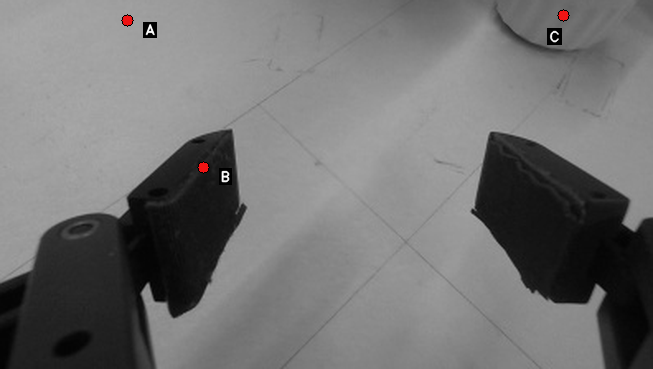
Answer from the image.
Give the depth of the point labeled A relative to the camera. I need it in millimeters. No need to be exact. Measured from the camera, the point labeled A is 194mm away.
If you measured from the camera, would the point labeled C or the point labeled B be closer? Comparing the point labeled C and the point labeled B, the smaller distance from the camera belongs to the point labeled B.
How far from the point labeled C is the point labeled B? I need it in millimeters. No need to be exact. The segment joining the point labeled B and the point labeled C has a length of 177mm.
